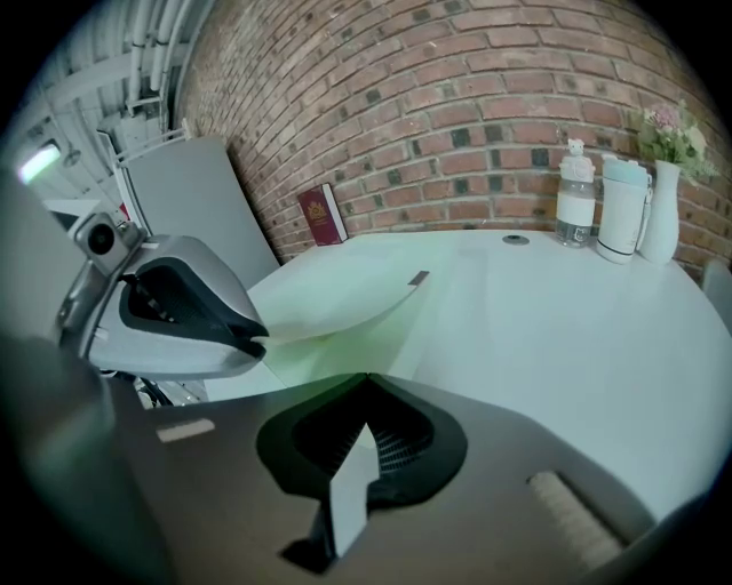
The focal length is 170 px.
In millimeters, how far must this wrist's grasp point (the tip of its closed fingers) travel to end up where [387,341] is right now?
101

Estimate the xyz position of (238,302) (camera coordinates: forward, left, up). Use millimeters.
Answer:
(69, 61, -6)

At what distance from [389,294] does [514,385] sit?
0.672 feet

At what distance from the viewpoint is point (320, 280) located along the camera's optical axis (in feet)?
1.326

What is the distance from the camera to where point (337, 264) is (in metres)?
0.456

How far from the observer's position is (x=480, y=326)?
0.176m

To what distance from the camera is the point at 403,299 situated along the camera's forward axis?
0.257 metres

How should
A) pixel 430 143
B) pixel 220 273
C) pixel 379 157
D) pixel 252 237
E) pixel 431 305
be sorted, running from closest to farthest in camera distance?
pixel 220 273 → pixel 431 305 → pixel 430 143 → pixel 379 157 → pixel 252 237

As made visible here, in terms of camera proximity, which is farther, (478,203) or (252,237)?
(252,237)

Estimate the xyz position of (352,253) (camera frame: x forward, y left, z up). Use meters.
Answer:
(0.497, 0.048, 0.106)

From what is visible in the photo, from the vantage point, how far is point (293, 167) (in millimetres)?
560

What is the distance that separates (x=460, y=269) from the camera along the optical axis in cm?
27.6

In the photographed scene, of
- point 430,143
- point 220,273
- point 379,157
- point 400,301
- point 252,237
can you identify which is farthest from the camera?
point 252,237

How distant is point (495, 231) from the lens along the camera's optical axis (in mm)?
352

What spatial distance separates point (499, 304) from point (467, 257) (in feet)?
0.451

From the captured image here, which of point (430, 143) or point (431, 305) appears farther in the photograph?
point (430, 143)

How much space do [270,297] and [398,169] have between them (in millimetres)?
486

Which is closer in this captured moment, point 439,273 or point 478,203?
point 439,273

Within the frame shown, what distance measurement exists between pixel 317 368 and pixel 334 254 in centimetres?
40.6

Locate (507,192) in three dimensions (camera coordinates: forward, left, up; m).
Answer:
(0.308, -0.323, 0.227)

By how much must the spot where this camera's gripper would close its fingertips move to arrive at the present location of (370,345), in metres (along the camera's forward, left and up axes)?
(0.097, -0.008, -0.016)

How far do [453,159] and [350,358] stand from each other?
46.9 cm

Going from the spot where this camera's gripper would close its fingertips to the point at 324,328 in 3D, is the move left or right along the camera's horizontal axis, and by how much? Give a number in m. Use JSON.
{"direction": "left", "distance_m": 0.061}

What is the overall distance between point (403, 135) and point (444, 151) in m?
0.112

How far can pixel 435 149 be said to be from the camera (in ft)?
1.093

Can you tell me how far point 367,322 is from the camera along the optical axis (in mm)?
238

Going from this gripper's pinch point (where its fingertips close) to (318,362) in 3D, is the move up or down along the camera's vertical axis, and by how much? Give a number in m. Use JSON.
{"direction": "down", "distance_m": 0.040}
